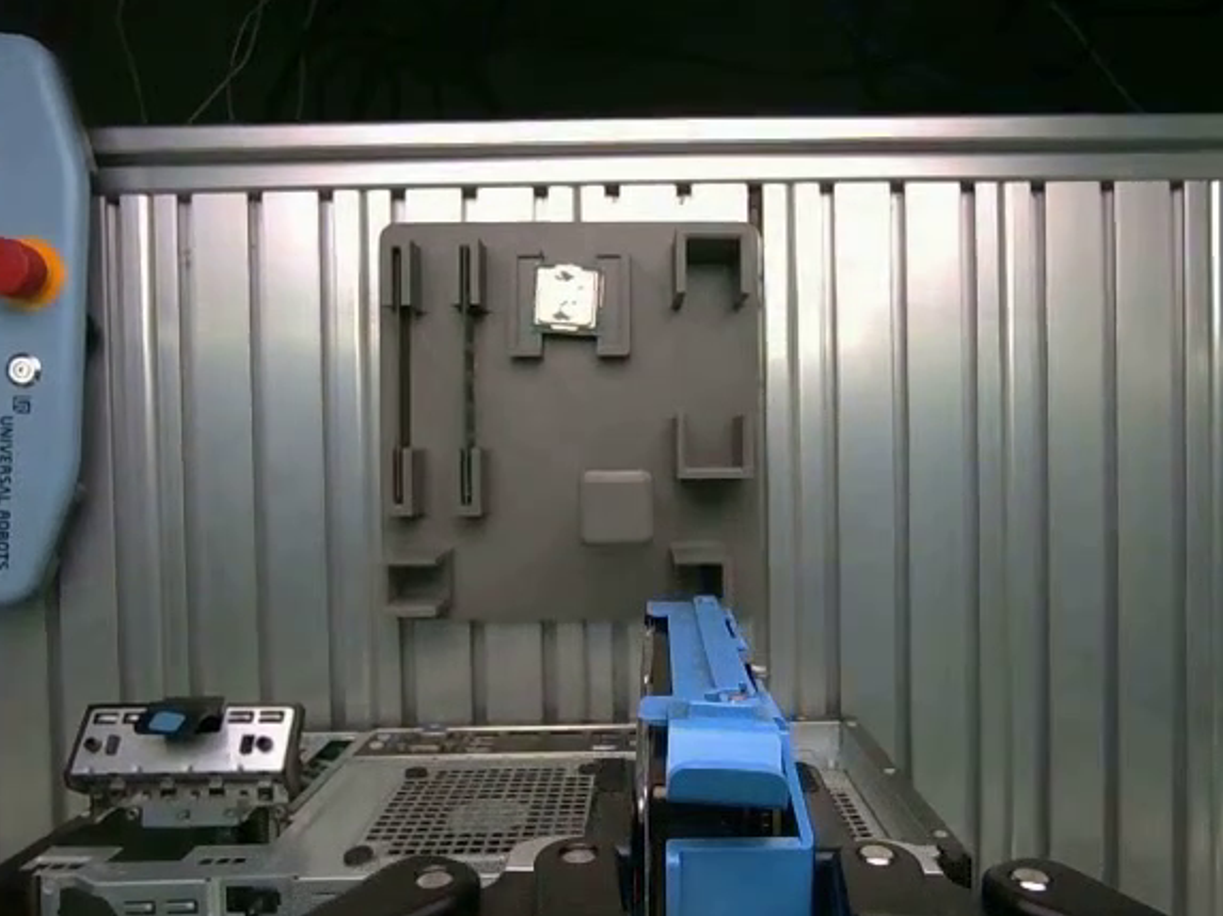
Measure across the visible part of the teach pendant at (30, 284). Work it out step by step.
Real span ≈ 28.7 cm
Opposite edges: (30, 39), (30, 594)
Span in pixels = 594 - 39 = 555 px
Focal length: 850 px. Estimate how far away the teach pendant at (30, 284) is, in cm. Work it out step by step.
Depth = focal length × real span / span in pixels = 850 × 28.7 / 555 = 44.0 cm
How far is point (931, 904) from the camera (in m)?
0.102
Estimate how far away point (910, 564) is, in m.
0.473
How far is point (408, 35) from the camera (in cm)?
128.9
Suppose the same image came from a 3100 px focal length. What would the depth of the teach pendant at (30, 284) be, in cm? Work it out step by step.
Depth = focal length × real span / span in pixels = 3100 × 28.7 / 555 = 160.3 cm
